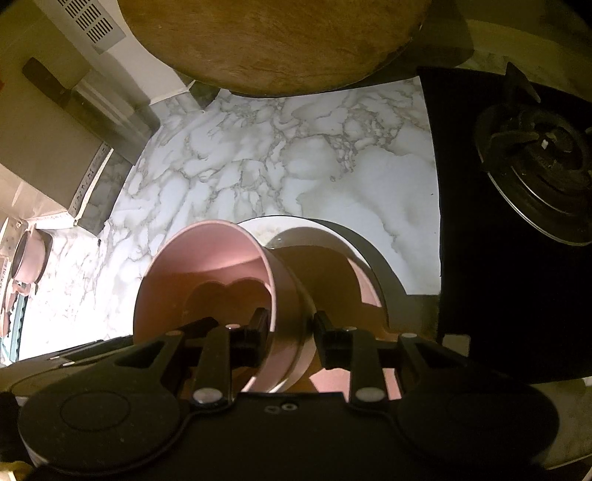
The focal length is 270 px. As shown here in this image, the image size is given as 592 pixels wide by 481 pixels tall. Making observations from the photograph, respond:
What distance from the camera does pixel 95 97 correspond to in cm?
32.3

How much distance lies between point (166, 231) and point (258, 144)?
164 millimetres

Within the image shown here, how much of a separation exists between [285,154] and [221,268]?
0.191 m

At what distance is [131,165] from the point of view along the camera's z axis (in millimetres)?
430

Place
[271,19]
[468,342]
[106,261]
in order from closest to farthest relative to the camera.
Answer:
[468,342]
[271,19]
[106,261]

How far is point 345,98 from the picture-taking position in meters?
0.324

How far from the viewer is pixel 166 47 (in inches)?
10.76

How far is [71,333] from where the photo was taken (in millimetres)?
336

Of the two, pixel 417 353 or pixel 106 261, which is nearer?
pixel 417 353

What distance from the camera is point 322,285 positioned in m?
0.204

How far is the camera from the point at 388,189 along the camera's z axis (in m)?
0.256

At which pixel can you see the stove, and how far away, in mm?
[518, 185], 190 mm

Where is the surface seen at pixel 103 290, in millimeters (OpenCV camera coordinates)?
(-280, 59, 339)

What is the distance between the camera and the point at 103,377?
54 mm

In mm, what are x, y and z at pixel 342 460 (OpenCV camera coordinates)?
(9, 38, 38)

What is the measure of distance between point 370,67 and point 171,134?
345 millimetres

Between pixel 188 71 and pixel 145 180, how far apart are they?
188 millimetres

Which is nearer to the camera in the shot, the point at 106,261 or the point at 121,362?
the point at 121,362
